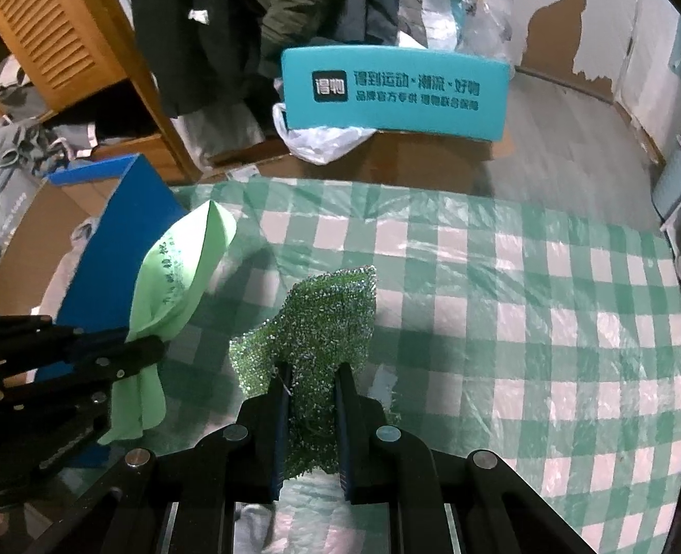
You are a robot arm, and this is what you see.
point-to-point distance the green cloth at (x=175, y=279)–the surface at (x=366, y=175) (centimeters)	46.3
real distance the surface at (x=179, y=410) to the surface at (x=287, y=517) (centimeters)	13.0
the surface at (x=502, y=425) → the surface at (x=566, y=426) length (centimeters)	6.9
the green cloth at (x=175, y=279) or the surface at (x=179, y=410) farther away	surface at (x=179, y=410)
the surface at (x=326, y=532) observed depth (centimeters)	18.8
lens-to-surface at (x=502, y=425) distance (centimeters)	22.3
